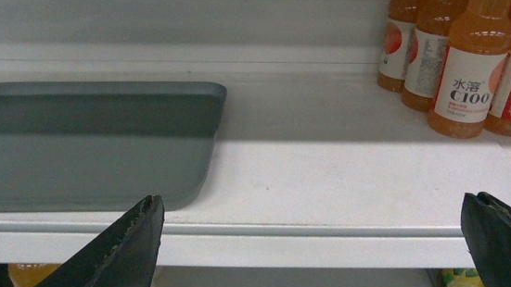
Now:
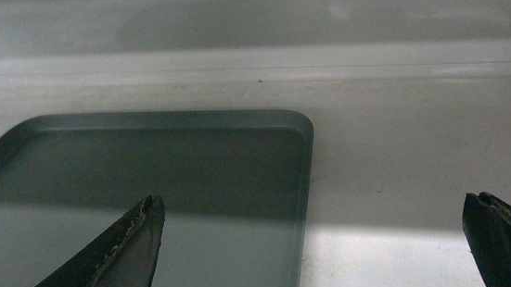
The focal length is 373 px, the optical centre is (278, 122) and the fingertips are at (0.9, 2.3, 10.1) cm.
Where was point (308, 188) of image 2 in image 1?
[219, 123]
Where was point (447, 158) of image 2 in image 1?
[314, 110]
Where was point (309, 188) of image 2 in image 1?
[220, 123]
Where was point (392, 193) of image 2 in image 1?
[278, 127]
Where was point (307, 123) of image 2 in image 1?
[222, 89]
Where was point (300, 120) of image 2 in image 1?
[217, 88]
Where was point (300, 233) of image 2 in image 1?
[212, 142]
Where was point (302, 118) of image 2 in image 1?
[219, 87]
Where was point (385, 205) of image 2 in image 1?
[272, 132]
